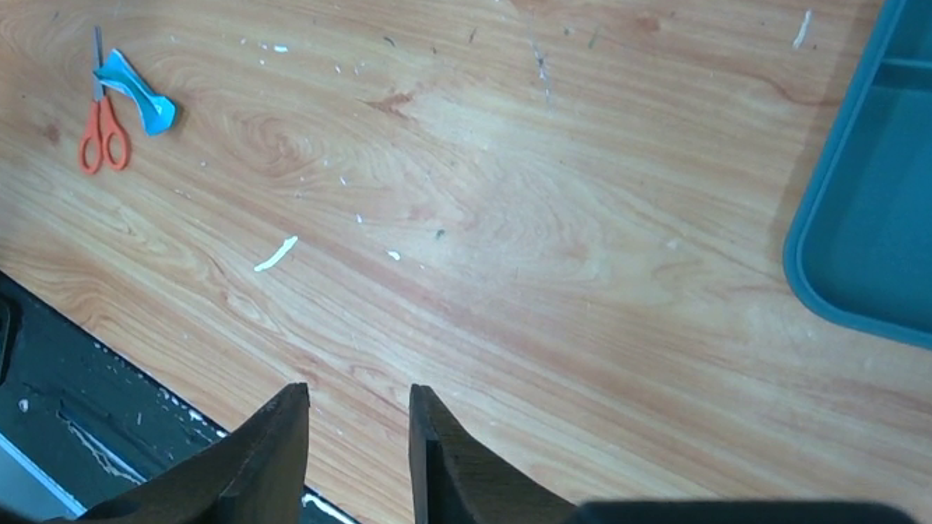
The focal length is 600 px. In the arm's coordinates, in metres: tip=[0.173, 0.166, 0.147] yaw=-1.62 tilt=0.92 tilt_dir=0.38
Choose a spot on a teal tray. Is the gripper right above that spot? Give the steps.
Teal tray: at (882, 242)
Where the gripper would land: (512, 345)
Error right in the image ≈ 0.127 m
Error up in the image ≈ 0.041 m
Image right, in the arm's axes = (cos(yaw), sin(yaw)) = (cos(-1.62), sin(-1.62)) = (-0.049, -0.999)
Image up, in the arm's axes = (-sin(yaw), cos(yaw)) = (0.999, -0.049)
Move = error right * image right + error up * image up = 0.127 * (-0.049, -0.999) + 0.041 * (0.999, -0.049) = (0.035, -0.129) m
New position = tip + move = (0.173, 0.166) + (0.035, -0.129) = (0.208, 0.037) m
Length of the move = sqrt(0.035^2 + (-0.129)^2) = 0.134 m
Lined up (within 0.02 m)? 0.134 >= 0.02, so no
